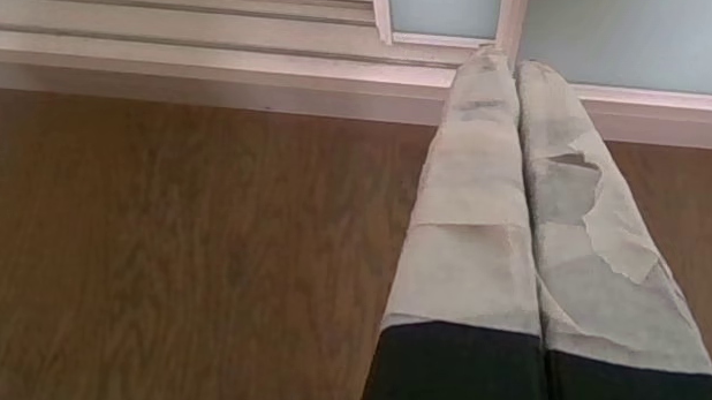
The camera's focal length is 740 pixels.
> Say the depth of the spot at pixel column 115, row 173. Answer in m.
About 0.809 metres from the camera.
> How far is the spot at pixel column 625, row 142 located from the spot at pixel column 646, row 178 (m)?
About 0.045 metres apart.
> Let me know whether the spot at pixel column 646, row 178 is farther from the camera than 1 metre.
nope
> need distance the spot at pixel column 19, row 152 to the spot at pixel column 44, row 193
Answer in m.
~0.058 metres
> Give the 3D distance separating the spot at pixel column 4, row 189 and the spot at pixel column 115, row 173. Answer in m.
0.112 metres
> Distance of the spot at pixel column 19, row 152 from camera < 0.4 metres?
nope
> How far into the scene is the spot at pixel column 625, row 142, counting from the camera (m)?
0.777 metres, roughly.
